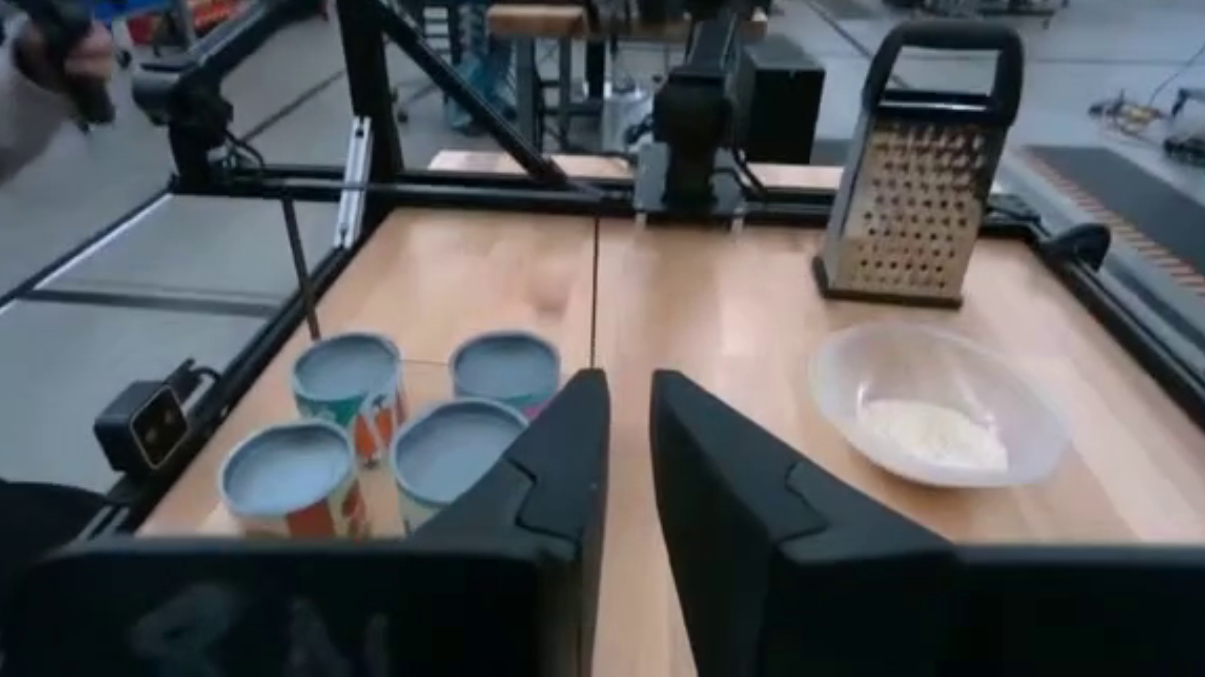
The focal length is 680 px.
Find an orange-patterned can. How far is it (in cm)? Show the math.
Location: (293, 497)
Edge pixels: (219, 479), (356, 479)
Size in pixels = 356 - 219 = 137 px
Real size ~ 6.6 cm
Depth = focal length * real size / size in pixels = 680 * 6.6 / 137 = 32.8 cm
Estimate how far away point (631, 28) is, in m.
0.55
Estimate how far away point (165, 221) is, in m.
2.82
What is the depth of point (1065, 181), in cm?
297.9
